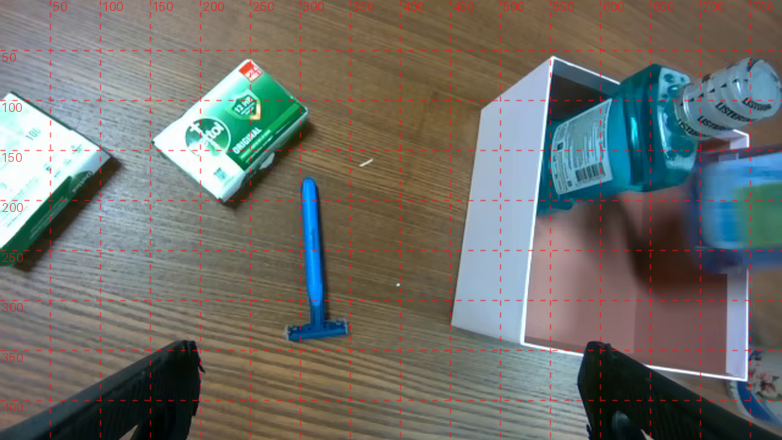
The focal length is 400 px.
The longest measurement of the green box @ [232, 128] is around 0.085m.
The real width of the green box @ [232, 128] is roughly 0.059m.
